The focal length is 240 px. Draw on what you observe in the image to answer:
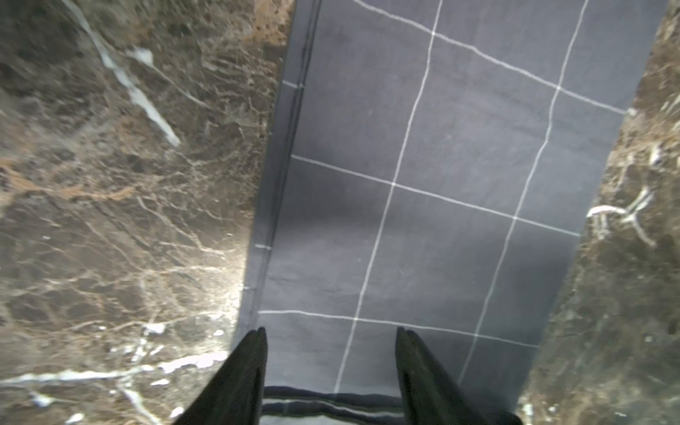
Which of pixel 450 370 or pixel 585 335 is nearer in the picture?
pixel 450 370

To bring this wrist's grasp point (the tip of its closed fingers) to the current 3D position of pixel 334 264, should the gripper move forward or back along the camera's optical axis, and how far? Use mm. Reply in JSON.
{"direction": "forward", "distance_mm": 57}

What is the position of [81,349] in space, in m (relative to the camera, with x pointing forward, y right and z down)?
(0.135, -0.145, 0.076)

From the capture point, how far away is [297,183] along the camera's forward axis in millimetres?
141

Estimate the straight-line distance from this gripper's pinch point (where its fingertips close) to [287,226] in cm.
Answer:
7.0

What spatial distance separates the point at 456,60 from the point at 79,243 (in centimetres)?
23.4

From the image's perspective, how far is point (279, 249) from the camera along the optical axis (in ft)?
0.477

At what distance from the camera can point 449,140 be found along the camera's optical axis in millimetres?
151

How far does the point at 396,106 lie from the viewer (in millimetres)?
142

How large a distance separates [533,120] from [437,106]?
73 mm

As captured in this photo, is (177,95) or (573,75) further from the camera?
(573,75)

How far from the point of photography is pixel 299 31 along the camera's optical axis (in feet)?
0.420

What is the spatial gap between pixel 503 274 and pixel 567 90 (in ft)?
0.415

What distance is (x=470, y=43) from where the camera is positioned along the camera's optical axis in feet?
0.471

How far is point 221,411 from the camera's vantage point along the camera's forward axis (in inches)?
2.39

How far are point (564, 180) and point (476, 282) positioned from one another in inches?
3.75

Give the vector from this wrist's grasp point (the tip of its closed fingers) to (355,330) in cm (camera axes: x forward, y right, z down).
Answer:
(6.7, 1.3, 2.8)

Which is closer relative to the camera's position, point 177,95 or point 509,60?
point 177,95

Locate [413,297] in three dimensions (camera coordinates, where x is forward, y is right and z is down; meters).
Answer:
(0.166, 0.054, 0.058)

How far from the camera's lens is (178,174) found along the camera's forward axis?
0.130 m

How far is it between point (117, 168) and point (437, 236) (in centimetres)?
19.0

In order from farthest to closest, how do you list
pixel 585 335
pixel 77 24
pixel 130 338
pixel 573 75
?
pixel 585 335, pixel 573 75, pixel 130 338, pixel 77 24

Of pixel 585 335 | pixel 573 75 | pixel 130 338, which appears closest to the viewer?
pixel 130 338

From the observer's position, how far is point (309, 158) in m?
0.139

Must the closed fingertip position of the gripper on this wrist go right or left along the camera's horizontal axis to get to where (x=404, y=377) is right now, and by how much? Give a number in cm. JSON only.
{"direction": "right", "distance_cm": 2.4}

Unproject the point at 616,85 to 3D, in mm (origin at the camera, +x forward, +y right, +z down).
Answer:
(169, 200, -82)

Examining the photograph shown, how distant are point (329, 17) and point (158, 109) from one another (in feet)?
0.331
